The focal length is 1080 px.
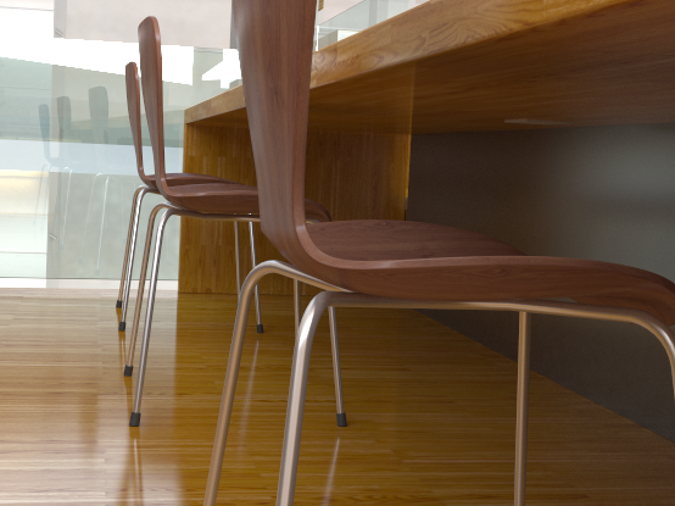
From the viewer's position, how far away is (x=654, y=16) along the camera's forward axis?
2.11ft

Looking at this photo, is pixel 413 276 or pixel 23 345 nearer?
pixel 413 276

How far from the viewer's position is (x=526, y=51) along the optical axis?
0.87 m

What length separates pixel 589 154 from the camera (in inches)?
89.3

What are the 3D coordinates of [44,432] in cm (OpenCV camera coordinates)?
(-48, 29, 174)

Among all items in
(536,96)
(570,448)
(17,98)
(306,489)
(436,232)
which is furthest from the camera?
(17,98)

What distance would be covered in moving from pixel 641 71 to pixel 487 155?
6.09 feet

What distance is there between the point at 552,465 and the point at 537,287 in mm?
1009

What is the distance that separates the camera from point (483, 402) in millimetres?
2149

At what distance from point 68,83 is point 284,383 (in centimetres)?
165

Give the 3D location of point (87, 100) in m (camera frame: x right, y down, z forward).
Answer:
(-0.81, -0.49, 3.46)

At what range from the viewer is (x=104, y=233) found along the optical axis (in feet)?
11.6

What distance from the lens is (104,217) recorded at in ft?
11.5

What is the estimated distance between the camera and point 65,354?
241cm

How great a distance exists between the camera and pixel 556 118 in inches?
78.8

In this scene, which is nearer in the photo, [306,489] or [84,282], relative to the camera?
[306,489]

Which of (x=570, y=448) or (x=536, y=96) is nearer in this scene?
(x=536, y=96)

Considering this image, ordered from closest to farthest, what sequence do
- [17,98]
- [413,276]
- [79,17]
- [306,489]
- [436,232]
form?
[413,276] < [436,232] < [306,489] < [17,98] < [79,17]

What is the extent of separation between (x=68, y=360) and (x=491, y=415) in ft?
3.04

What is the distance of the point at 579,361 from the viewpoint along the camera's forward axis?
2.29 m

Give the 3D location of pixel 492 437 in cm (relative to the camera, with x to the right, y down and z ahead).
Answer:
(27, 32, 188)

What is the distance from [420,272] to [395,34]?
36 cm

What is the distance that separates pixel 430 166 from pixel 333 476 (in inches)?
72.6
